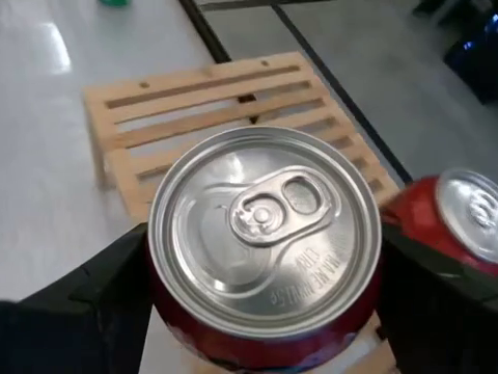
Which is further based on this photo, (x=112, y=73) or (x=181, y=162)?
(x=112, y=73)

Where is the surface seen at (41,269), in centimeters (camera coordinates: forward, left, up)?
(36.5, 23.4, -9.3)

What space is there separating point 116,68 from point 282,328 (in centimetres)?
55.2

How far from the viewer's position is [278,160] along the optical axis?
0.313 feet

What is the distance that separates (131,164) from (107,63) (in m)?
0.343

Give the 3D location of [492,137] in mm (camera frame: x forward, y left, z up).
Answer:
(2239, -1556, 315)

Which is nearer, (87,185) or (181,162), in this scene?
(181,162)

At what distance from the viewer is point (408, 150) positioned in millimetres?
1945

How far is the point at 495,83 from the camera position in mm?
2277

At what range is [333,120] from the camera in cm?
36.7

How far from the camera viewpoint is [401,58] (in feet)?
7.744

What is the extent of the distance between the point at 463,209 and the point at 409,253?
4.65 inches

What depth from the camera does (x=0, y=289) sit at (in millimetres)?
344

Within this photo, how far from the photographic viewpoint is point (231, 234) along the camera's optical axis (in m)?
0.085

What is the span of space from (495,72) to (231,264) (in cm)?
279.4

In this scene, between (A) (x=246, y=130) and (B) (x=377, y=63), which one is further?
(B) (x=377, y=63)

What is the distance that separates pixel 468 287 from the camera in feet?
0.220
